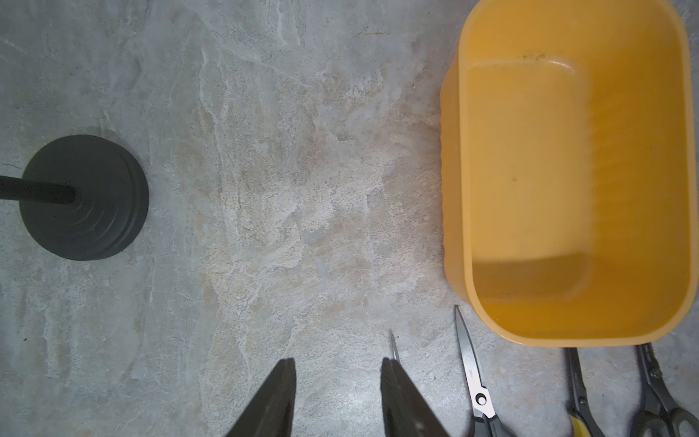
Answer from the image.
Would you say pixel x=583, y=272 lies more than 50 cm from where the camera is?
=> No.
Estimate depth: pixel x=262, y=370. Roughly is fine. Tell me briefly.
=> 23 cm, roughly.
From the camera's point of view, is pixel x=76, y=157 more than 40 cm away?
=> No.
Taking depth into account, what's the distance between pixel x=262, y=370 and pixel x=232, y=349? Roughly is fine. Tell me briefly.
=> About 3 cm, straight-line.
Is pixel x=232, y=349 more than 50 cm from where the picture was taken?
=> No.
Find the depth of pixel x=239, y=333. Roughly is fine. Tell me briefly.
=> Looks like 23 cm.
Give me the range from the camera to pixel x=588, y=173. Roughly is fine. Tell me briefly.
=> 23 cm or so.
